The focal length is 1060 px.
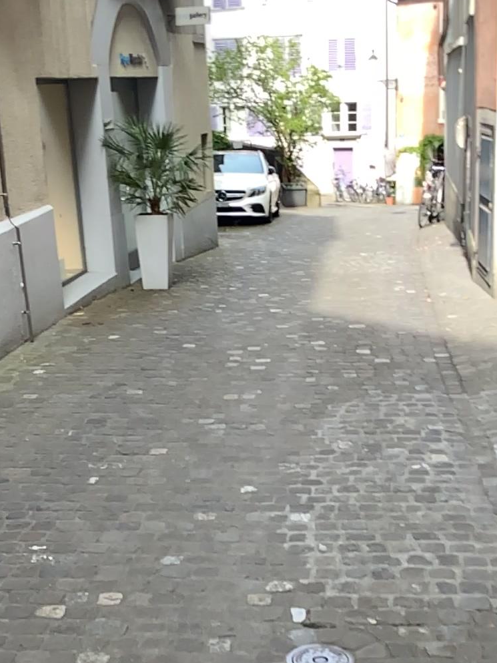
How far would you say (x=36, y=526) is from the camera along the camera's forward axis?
396 centimetres

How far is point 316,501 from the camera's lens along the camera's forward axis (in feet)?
13.6

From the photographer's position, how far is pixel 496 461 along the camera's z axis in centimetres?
454

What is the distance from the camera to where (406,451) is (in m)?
4.73

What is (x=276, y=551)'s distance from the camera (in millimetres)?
3688

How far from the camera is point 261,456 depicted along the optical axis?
4.71 metres

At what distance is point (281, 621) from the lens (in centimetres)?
316

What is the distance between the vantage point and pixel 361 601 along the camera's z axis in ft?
10.8
